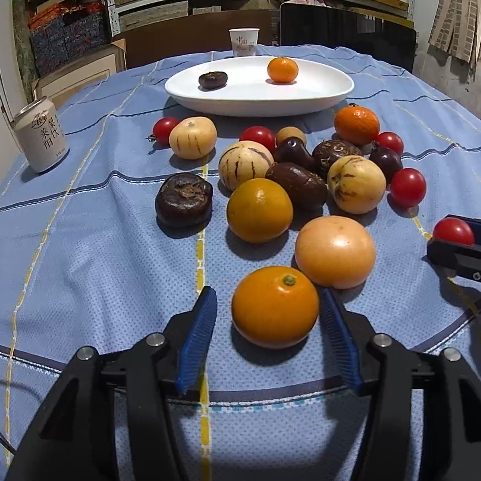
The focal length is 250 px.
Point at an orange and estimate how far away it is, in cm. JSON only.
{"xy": [275, 307], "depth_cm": 8.9}
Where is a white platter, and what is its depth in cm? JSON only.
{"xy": [328, 96], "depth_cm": 22.0}
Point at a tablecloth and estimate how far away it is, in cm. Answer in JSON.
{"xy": [72, 249], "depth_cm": 14.0}
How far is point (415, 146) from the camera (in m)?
0.237
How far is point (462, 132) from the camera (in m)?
0.286
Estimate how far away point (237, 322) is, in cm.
9.5
